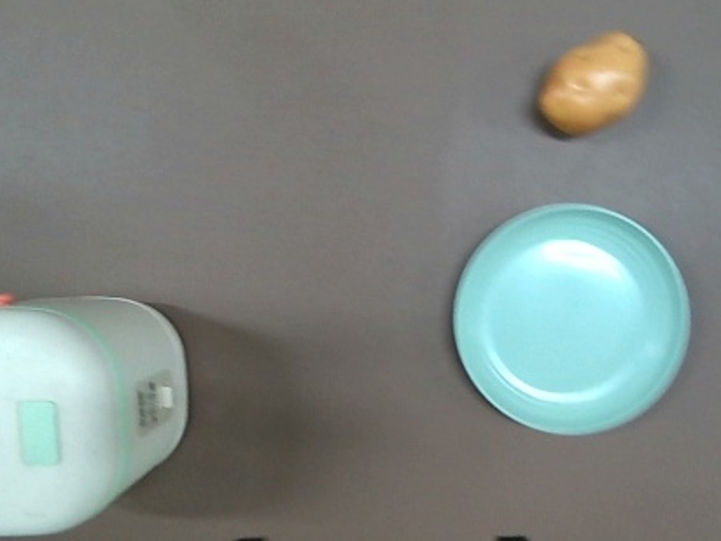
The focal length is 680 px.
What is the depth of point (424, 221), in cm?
60.0
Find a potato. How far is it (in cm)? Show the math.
Position in the image: (594, 84)
Endpoints: (541, 111), (645, 59)
Span in the image = √((645 - 541)² + (111 - 59)²) = 116 px
Actual span ≈ 9.2 cm
Distance from the camera = focal length · actual span / span in the image = 680 · 9.2 / 116 = 53.9 cm
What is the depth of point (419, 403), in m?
0.616
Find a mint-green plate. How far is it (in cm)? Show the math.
Position in the image: (571, 309)
Endpoints: (454, 319), (688, 319)
Span in the image = 688 - 454 = 234 px
Actual span ≈ 20.1 cm
Distance from the camera = focal length · actual span / span in the image = 680 · 20.1 / 234 = 58.4 cm
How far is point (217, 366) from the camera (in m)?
0.622
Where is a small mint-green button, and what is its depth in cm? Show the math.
Position in the image: (39, 414)
Endpoints: (37, 402), (41, 465)
Span in the image = √((41 - 37)² + (465 - 402)²) = 63 px
Actual span ≈ 4.3 cm
Distance from the camera = focal length · actual span / span in the image = 680 · 4.3 / 63 = 46.4 cm
